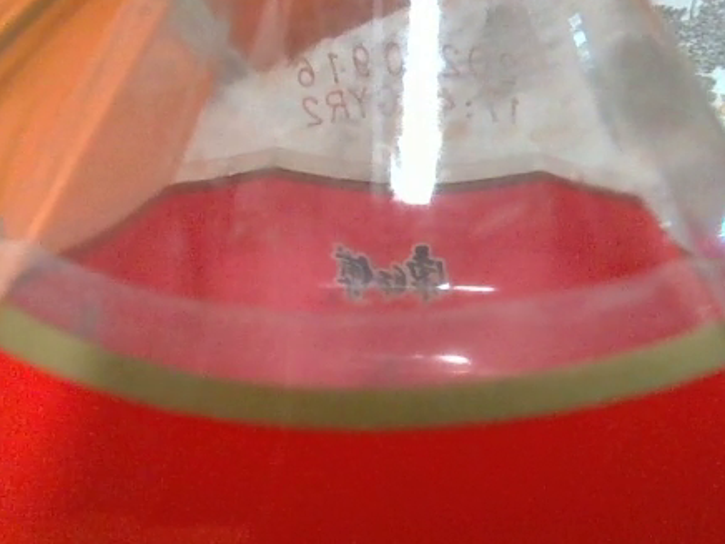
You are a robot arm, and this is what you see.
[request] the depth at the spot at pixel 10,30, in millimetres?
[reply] About 635mm from the camera.
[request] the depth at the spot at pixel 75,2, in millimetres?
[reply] About 694mm from the camera.
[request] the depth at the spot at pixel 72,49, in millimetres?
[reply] About 686mm from the camera.
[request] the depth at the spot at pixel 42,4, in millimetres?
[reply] About 665mm from the camera.
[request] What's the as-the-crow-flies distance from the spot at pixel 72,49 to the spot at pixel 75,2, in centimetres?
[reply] My estimate is 5.3cm.
